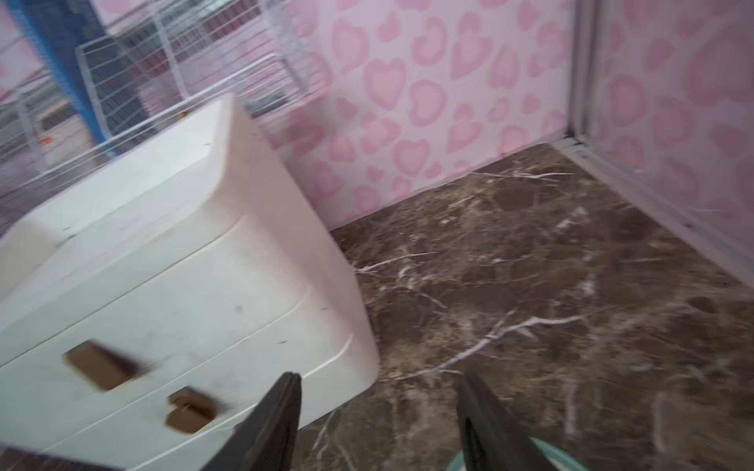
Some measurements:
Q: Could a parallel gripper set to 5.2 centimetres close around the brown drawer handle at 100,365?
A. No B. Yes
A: B
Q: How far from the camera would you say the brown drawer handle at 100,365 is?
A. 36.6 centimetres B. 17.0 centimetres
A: B
